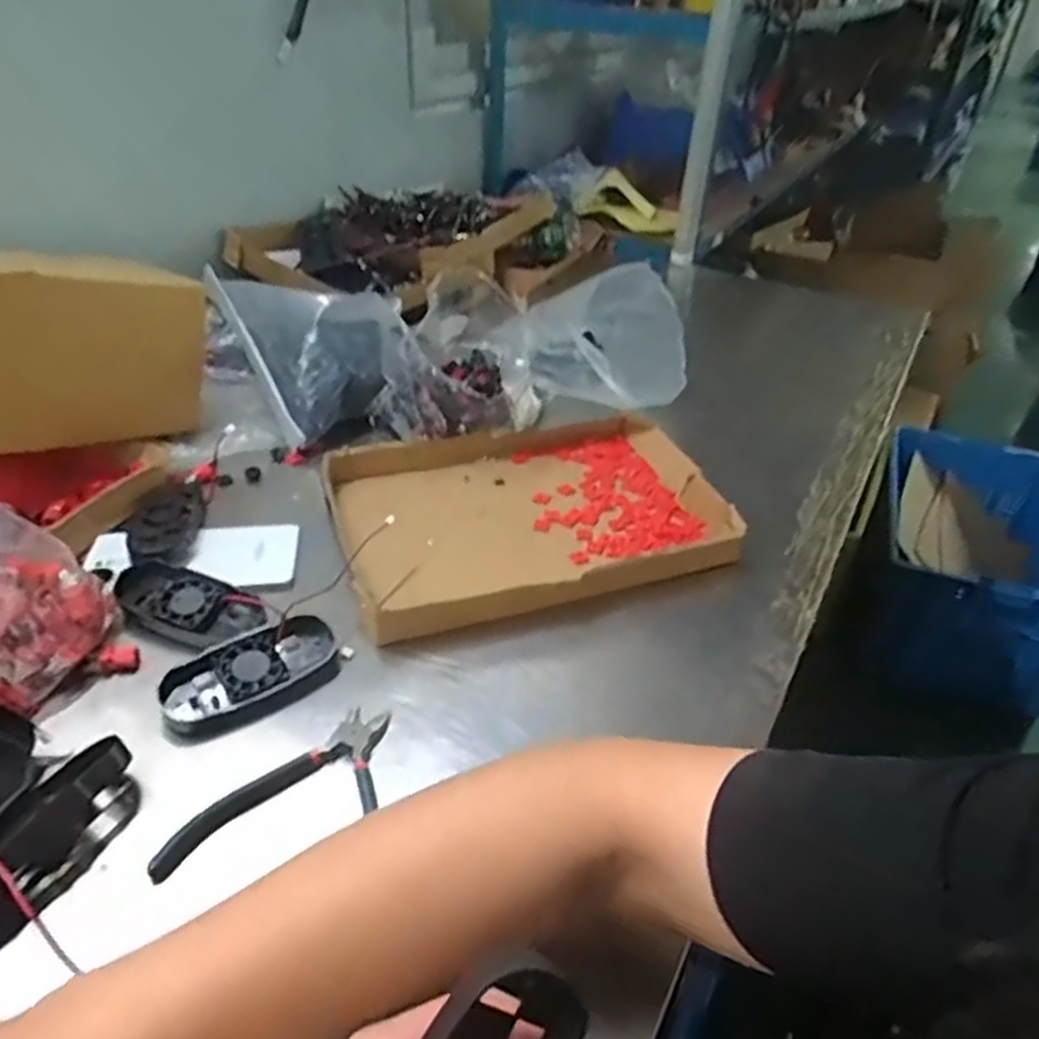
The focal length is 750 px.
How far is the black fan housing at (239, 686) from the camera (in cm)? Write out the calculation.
Endpoints: (162, 715), (336, 640)
Actual span ≈ 12.6 cm
Span in the image = √((336 - 162)² + (715 - 640)²) = 189 px
Distance = focal length × actual span / span in the image = 750 × 12.6 / 189 = 50.0 cm
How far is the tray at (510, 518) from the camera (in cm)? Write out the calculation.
Endpoints: (353, 587), (730, 502)
Actual span ≈ 33.6 cm
Span in the image = √((730 - 353)² + (587 - 502)²) = 386 px
Distance = focal length × actual span / span in the image = 750 × 33.6 / 386 = 65.3 cm
